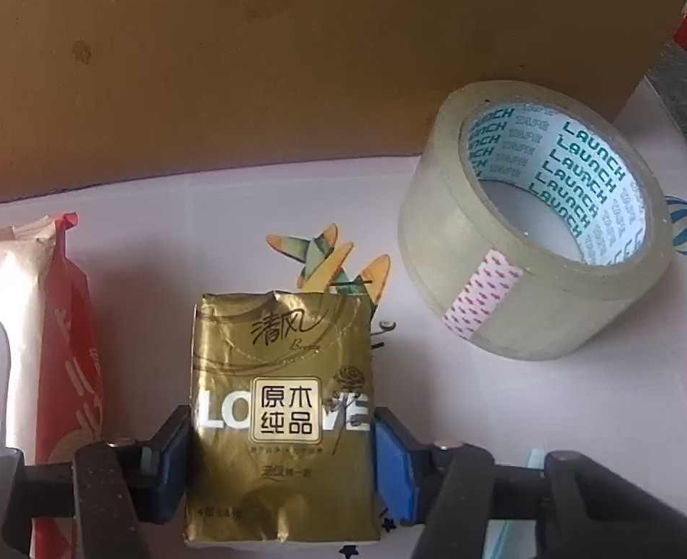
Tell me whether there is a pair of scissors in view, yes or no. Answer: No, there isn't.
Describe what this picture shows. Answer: A gripper with blue pads holds a gold packet over a pale printed surface, with a roll of clear tape, a red and pale package and a brown surface nearby.
Depth check: is the pink table at <640, 416> in front of the gold tissue pack at <277, 379> from the camera's point of view? Reply YES or NO. Answer: NO
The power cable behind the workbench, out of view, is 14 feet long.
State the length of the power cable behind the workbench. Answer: 14 feet
dist the point at <204, 53> to the gold tissue pack at <277, 379>, in meters? Answer: 0.112 m or so.
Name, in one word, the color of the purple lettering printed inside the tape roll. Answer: Green
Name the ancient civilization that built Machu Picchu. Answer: The Inca civilization built Machu Picchu.
